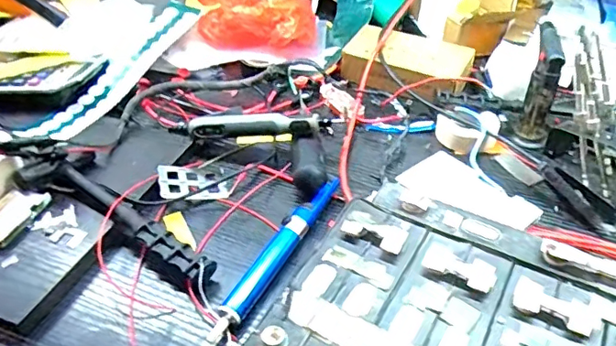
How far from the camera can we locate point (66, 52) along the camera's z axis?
65.2cm

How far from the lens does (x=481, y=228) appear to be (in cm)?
34.6

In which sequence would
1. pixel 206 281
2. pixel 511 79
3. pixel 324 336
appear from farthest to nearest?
pixel 511 79 > pixel 206 281 > pixel 324 336

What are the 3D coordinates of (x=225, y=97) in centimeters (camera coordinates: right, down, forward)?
(-10.0, -9.3, 65.1)

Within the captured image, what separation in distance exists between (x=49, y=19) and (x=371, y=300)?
0.549m

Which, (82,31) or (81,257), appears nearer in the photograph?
(81,257)

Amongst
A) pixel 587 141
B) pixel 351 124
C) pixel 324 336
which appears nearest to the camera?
pixel 324 336

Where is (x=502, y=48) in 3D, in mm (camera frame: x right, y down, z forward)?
(245, -157, 648)

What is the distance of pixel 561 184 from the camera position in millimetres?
492

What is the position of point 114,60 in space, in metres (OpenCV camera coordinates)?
(-0.230, -0.134, 0.640)

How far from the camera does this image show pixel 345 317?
0.298 meters

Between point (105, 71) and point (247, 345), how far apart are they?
46.0 cm

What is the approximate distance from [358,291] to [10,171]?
1.138 feet

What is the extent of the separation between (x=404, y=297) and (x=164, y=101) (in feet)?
1.332

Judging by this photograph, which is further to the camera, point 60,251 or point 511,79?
point 511,79

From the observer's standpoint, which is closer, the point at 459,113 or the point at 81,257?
the point at 81,257

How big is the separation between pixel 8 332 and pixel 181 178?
188 millimetres

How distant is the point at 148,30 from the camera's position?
0.676 metres

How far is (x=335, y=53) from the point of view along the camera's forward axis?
2.307 feet

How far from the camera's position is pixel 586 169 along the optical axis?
504mm

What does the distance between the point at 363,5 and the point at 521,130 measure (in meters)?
0.310

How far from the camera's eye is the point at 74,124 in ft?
1.938

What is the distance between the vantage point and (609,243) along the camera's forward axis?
0.456 metres
